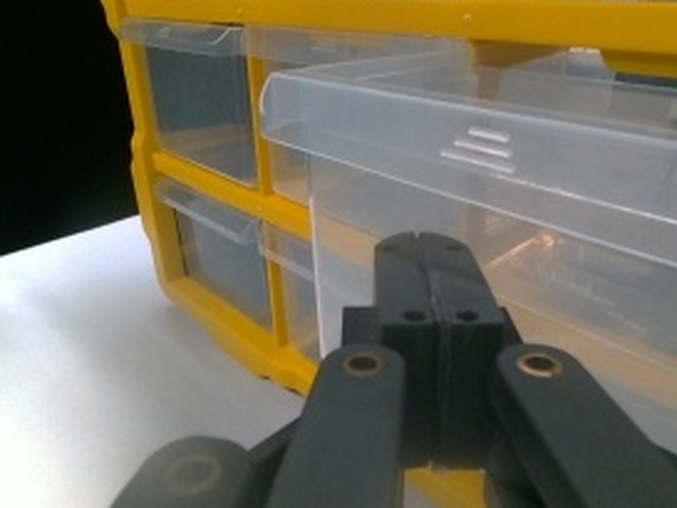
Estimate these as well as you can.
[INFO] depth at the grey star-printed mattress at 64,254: no grey star-printed mattress in this image
[INFO] the pulled-out drawer at 591,182 camera distance: 83 mm
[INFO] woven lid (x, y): no woven lid in view
[INFO] distance camera to the surface at 407,318: 88 mm
